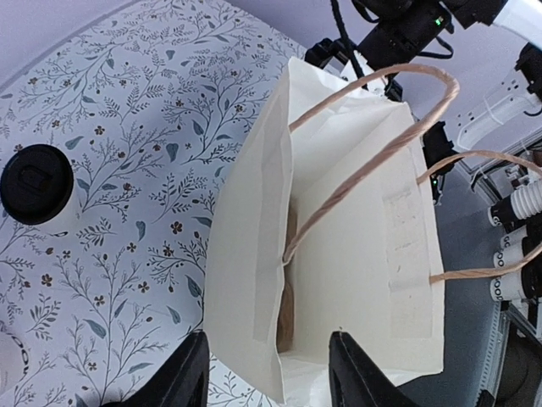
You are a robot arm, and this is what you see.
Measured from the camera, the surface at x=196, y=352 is 8 centimetres away.
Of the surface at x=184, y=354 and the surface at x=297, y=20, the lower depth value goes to the surface at x=184, y=354.
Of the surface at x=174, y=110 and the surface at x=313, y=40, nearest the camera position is the surface at x=174, y=110.
